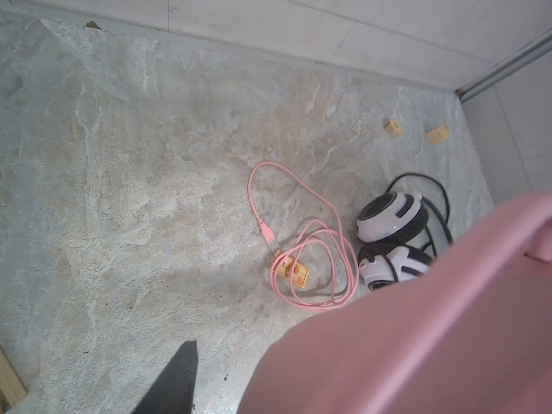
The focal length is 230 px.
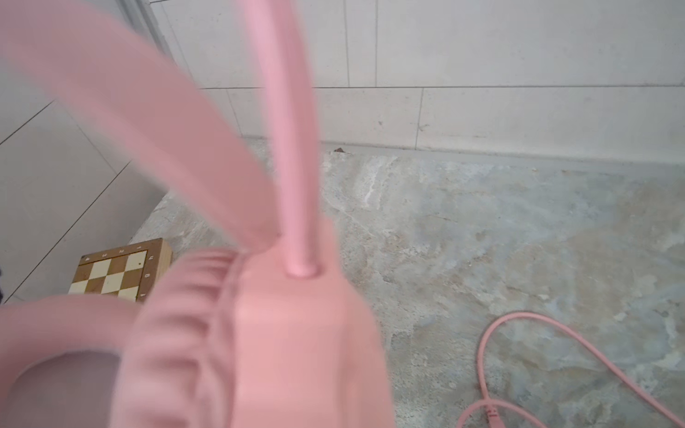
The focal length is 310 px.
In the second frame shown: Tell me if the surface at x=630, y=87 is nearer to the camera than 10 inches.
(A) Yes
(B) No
(B) No

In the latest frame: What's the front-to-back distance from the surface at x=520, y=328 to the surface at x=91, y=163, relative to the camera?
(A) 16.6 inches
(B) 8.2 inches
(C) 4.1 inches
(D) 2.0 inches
(C) 4.1 inches

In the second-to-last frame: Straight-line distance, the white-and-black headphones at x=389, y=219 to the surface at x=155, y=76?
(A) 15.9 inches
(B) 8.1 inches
(A) 15.9 inches

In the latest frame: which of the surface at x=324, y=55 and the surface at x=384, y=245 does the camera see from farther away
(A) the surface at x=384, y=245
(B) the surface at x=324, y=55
(B) the surface at x=324, y=55

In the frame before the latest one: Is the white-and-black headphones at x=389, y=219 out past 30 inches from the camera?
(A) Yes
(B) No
(B) No

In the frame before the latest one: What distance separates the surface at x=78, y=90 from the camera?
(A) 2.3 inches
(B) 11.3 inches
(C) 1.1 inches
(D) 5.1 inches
(B) 11.3 inches

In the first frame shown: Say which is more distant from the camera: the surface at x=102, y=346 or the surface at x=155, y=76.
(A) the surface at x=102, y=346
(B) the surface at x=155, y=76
(B) the surface at x=155, y=76

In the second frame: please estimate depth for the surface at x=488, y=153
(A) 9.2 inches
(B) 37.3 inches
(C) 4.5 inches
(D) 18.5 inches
(D) 18.5 inches

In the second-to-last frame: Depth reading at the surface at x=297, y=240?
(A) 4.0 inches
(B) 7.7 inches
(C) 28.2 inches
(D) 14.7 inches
(D) 14.7 inches

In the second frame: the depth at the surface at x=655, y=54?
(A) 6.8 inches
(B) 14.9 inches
(B) 14.9 inches

